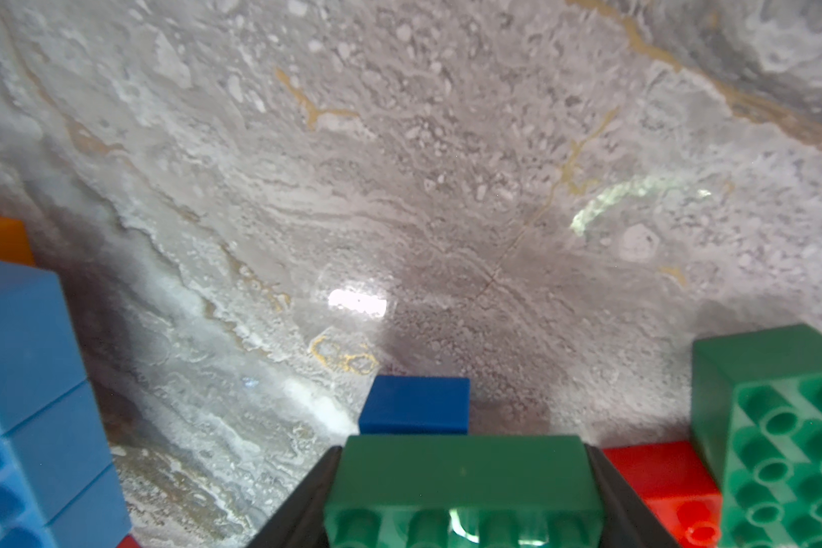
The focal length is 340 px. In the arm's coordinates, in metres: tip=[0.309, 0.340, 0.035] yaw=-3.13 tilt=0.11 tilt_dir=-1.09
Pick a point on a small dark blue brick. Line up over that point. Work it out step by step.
Small dark blue brick: pixel (414, 404)
Going straight down, the gripper lands at: (461, 467)
Offset right in the picture ≈ -0.015 m
Offset up in the picture ≈ 0.010 m
Picture right, in the arm's axes = (cos(yaw), sin(yaw)) = (cos(-3.13), sin(-3.13)) = (-1.000, -0.012)
Picture up, in the arm's axes = (-sin(yaw), cos(yaw)) = (0.012, -1.000)
Move = offset right × picture right + offset up × picture up = -0.015 × (-1.000, -0.012) + 0.010 × (0.012, -1.000) = (0.015, -0.010) m
Goal = tip + move = (0.309, 0.340) + (0.015, -0.010) = (0.324, 0.330) m
Distance to move = √(0.015² + (-0.010)²) = 0.018 m
Lined up to begin with (within 0.02 m)? 0.018 < 0.02, so yes
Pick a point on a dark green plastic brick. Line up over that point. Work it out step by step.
Dark green plastic brick: pixel (465, 499)
Going straight down, the gripper lands at: (461, 467)
Offset right in the picture ≈ 0.001 m
Offset up in the picture ≈ 0.010 m (measured parallel to the ground, though from here the point appears below the landing spot)
Picture right, in the arm's axes = (cos(yaw), sin(yaw)) = (cos(-3.13), sin(-3.13)) = (-1.000, -0.012)
Picture up, in the arm's axes = (-sin(yaw), cos(yaw)) = (0.012, -1.000)
Move = offset right × picture right + offset up × picture up = 0.001 × (-1.000, -0.012) + 0.010 × (0.012, -1.000) = (-0.001, -0.010) m
Goal = tip + move = (0.309, 0.340) + (-0.001, -0.010) = (0.308, 0.330) m
Distance to move = √((-0.001)² + (-0.010)²) = 0.010 m
Lined up to begin with (within 0.02 m)? 0.010 < 0.02, so yes
